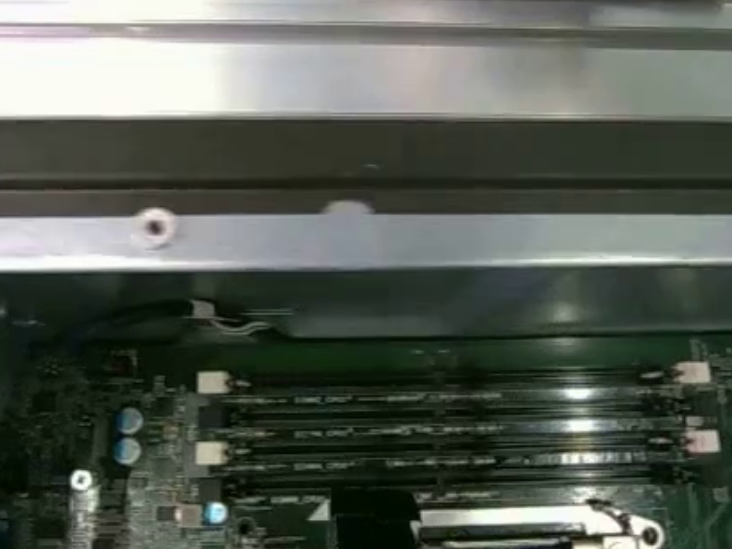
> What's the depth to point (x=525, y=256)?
~8.8 centimetres
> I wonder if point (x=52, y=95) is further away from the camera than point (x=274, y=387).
Yes
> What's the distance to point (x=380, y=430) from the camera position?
~22.9 centimetres
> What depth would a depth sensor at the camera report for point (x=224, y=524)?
~22.0 centimetres
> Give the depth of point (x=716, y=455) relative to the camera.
~22.3 centimetres
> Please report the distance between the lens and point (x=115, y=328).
~20.1 centimetres
